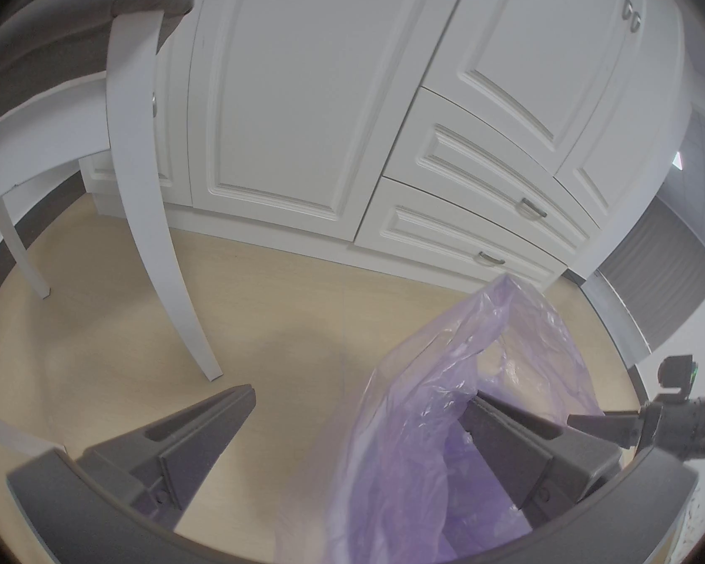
- Estimate, in the real 3D scene, the distance from the spot at <319, 406> to the spot at <239, 135>.
A. 13.5 centimetres
B. 50.9 centimetres
C. 32.7 centimetres
D. 21.0 centimetres
- B
- Depth estimate for the spot at <390, 137>, please.
A. 74.3 centimetres
B. 35.0 centimetres
- B
- hey which is further back, the spot at <224, 208> or the spot at <239, 135>
A. the spot at <224, 208>
B. the spot at <239, 135>
- A
- the camera and the spot at <319, 406> less than 20 centimetres apart?
A. Yes
B. No
- B
- What distance is the spot at <216, 120> from the camera at?
A. 19.7 centimetres
B. 30.3 centimetres
- B
- For this image, determine the depth of the spot at <422, 126>.
A. 33.2 centimetres
B. 57.8 centimetres
- A
- Along the viewing direction, how far away is the spot at <248, 337>?
A. 25.0 centimetres
B. 16.8 centimetres
C. 37.3 centimetres
- C
- How far is the spot at <422, 126> to the spot at <390, 137>?
A. 6.3 centimetres
B. 12.0 centimetres
- A
